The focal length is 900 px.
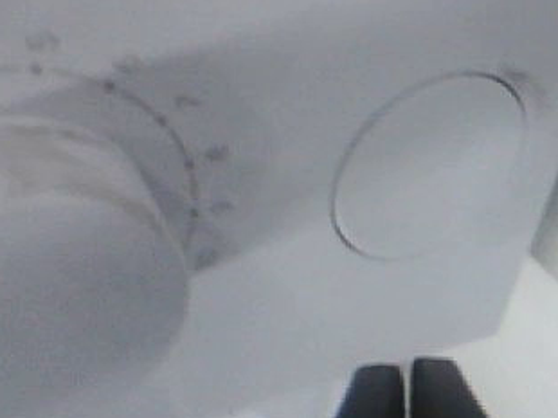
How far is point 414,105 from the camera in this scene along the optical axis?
4.63 inches

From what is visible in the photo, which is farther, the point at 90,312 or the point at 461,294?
the point at 461,294

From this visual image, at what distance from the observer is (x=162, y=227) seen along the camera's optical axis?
0.339 ft

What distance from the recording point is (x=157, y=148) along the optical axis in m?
0.108

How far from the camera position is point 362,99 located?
11.4 cm

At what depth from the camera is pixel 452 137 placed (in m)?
0.124

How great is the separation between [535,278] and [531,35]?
0.228ft

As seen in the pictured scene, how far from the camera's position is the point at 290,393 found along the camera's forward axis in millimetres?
148

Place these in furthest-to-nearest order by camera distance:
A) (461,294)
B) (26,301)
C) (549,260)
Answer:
(549,260) → (461,294) → (26,301)

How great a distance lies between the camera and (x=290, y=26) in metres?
0.104

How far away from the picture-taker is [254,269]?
0.126 m

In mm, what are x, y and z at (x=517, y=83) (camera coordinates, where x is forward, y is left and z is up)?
(122, -33, 17)

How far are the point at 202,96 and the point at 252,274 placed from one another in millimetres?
31

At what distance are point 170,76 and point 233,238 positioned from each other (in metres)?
0.027

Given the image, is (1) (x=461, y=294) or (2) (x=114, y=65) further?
(1) (x=461, y=294)

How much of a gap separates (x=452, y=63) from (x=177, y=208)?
0.131ft

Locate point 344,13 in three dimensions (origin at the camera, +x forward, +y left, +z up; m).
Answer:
(0.106, -0.008, 0.023)

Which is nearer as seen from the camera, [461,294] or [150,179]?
[150,179]

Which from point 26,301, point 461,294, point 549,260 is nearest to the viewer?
point 26,301

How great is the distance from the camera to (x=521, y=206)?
138 mm

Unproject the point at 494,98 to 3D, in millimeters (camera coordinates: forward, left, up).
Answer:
(122, -30, 15)

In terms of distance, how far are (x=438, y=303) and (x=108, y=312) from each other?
6.4 centimetres
